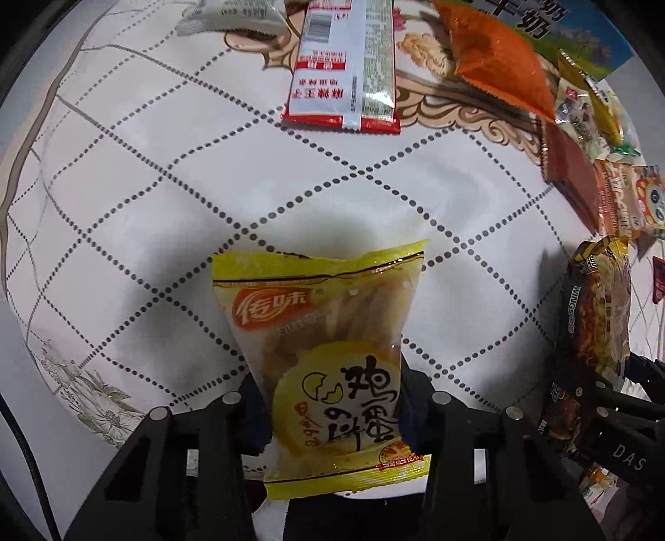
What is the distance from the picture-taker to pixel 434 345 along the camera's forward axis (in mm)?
127

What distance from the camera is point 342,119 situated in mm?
123

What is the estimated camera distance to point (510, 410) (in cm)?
6.2

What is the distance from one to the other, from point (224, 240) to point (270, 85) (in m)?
0.10

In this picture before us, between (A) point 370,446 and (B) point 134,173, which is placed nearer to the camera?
(A) point 370,446

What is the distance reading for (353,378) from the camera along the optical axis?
7.8 cm

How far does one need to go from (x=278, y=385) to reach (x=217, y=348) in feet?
0.20

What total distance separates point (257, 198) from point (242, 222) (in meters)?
0.01

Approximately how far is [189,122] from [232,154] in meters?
0.05

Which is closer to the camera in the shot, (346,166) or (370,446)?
(370,446)

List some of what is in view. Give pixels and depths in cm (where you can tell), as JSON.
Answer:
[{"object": "yellow egg-biscuit packet", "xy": [324, 333], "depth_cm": 8.1}, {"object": "grey-white packet", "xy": [233, 16]}, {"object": "white tablecloth", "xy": [124, 187]}, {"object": "orange bag", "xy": [494, 62]}, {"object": "red-and-white packet", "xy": [344, 67], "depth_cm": 11.6}]

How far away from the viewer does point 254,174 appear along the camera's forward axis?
0.406ft

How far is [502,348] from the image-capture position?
5.08 inches

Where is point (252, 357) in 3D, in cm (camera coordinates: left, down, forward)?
(2.9, 2.7, 8.0)

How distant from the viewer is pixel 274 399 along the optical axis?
0.255 feet

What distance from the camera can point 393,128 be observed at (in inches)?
4.87

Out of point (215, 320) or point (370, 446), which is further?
point (215, 320)

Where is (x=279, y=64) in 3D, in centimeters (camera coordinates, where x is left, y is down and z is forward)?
(3.9, -14.4, 12.2)
